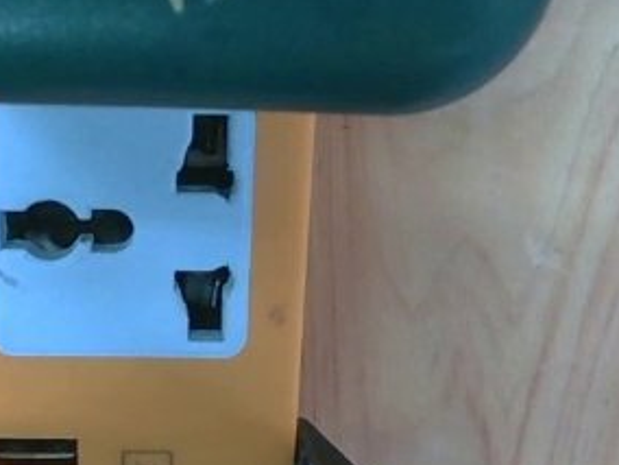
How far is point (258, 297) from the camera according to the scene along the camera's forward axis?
0.392ft

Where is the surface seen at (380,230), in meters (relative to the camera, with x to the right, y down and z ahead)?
(0.011, 0.000, 0.154)

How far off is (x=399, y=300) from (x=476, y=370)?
1.8cm

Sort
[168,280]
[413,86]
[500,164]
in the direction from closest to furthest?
[413,86] → [168,280] → [500,164]

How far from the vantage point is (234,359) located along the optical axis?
4.76 inches

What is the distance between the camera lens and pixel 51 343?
0.383 ft

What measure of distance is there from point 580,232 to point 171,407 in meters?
0.074

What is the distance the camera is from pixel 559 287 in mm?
160

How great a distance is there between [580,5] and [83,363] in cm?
9.0

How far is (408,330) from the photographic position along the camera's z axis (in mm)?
159

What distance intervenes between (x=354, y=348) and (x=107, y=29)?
0.102 meters

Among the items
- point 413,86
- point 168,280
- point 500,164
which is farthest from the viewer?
point 500,164

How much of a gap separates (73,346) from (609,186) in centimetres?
8.9

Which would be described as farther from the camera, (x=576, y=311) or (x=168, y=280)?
(x=576, y=311)

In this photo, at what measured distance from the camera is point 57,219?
0.114 meters

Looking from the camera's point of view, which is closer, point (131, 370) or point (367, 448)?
point (131, 370)

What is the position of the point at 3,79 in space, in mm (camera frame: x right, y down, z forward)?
(-22, -11, 67)

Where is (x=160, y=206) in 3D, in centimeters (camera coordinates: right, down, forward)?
(-1.8, -0.3, 11.4)

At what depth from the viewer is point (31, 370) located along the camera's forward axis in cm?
11.8

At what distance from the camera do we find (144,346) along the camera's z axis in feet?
0.389

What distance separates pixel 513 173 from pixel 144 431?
0.235ft

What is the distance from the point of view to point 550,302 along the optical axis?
0.525ft

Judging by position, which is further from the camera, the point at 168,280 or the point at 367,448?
the point at 367,448
